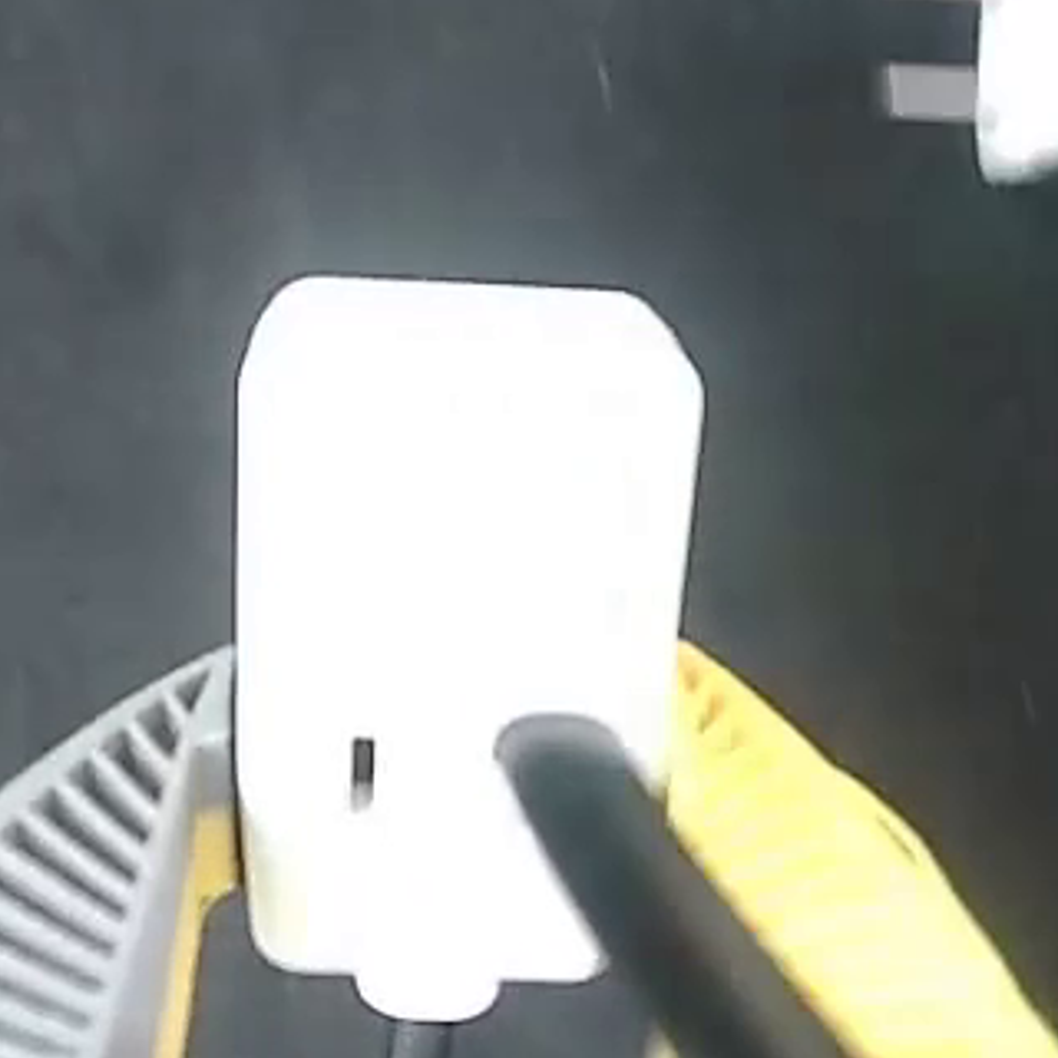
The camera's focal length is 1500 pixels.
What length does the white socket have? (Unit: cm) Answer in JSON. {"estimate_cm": 6}
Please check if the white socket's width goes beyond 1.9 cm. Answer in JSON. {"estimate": true}
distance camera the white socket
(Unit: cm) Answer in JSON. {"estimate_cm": 10}
